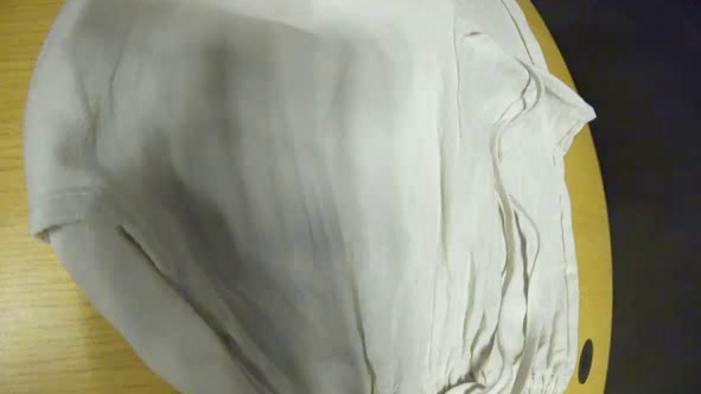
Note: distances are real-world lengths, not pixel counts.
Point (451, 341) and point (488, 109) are 16.6 cm apart.
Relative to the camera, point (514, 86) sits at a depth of 26.1 cm.
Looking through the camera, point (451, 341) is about 16.4 cm away.
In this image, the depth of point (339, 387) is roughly 12.3 cm.
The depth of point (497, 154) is 23.1 cm.
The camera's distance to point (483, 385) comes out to 16.2 cm.
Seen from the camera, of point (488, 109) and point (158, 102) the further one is point (488, 109).
